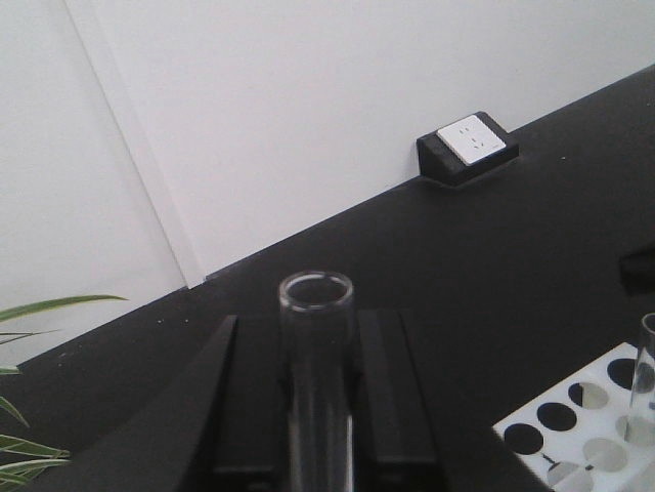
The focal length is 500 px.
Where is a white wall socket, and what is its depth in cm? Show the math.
Pixel: (467, 137)
Edges: (454, 123), (488, 156)
Size in pixels = √((488 − 454)² + (156 − 123)²) = 47 px
Real size ≈ 8.4 cm
Depth = focal length × real size / size in pixels = 500 × 8.4 / 47 = 89.4 cm
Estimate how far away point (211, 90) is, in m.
0.676
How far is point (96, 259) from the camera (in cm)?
67.4
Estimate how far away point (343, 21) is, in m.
0.736
